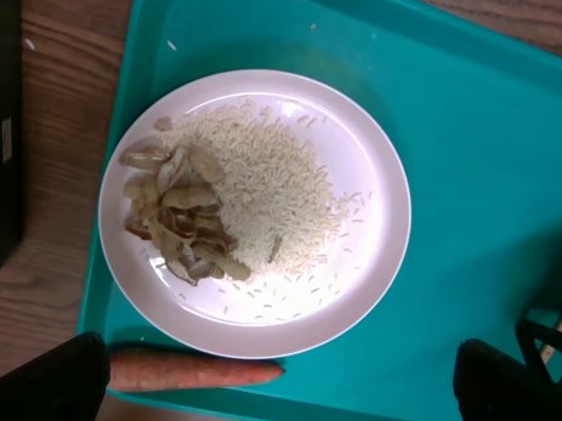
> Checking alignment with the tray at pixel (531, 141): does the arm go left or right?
right
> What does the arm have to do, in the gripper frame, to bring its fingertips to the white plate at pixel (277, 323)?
0.3 centimeters left, 11.9 centimeters down and 14.5 centimeters forward
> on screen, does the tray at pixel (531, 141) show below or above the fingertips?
above
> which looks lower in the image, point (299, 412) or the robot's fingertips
point (299, 412)
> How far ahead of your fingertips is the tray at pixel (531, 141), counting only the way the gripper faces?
17.6 centimeters
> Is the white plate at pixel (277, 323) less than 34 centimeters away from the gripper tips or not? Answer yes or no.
yes
